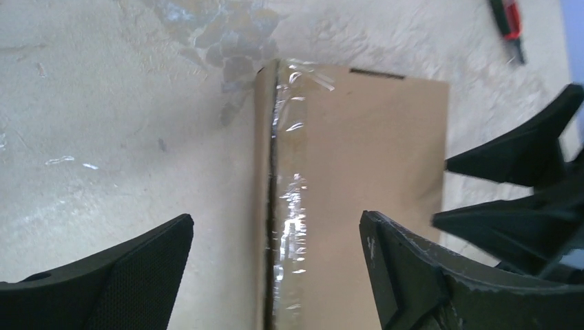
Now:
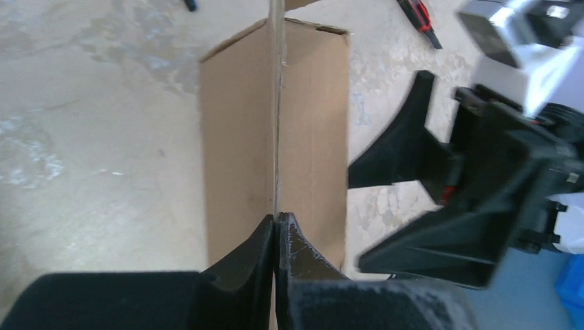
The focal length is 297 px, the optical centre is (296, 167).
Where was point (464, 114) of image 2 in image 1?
moved
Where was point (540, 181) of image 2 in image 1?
out of view
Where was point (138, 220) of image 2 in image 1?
[113, 238]
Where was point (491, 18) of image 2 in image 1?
out of view
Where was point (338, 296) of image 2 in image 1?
on the gripper
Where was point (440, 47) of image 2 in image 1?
[525, 63]
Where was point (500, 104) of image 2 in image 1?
out of view
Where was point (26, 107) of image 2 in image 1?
out of view
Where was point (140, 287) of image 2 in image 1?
on the gripper
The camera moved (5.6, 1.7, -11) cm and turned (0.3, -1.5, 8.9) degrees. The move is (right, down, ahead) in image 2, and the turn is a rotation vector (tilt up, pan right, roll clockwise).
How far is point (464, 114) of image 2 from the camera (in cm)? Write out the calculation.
In image 1: it moved, so can't triangulate
Depth by eye ~ 22.0 cm
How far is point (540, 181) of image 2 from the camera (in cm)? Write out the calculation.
In image 1: out of view, so can't triangulate
Depth by eye ~ 14.0 cm
